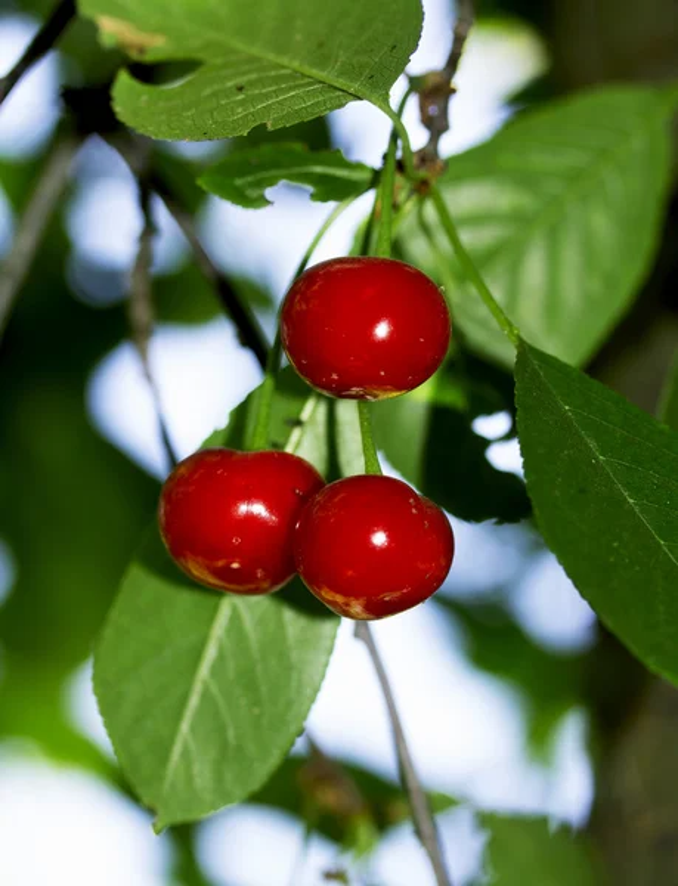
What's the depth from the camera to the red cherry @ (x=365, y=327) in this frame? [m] Approx. 0.193 m
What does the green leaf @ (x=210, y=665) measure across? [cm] Approx. 2.9 cm
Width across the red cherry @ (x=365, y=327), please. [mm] Approx. 19 mm
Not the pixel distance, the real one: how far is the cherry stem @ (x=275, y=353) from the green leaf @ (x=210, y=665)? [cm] Approx. 4.6 cm
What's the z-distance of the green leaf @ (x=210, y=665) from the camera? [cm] Approx. 24.0 cm
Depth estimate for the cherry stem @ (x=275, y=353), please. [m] Approx. 0.222 m
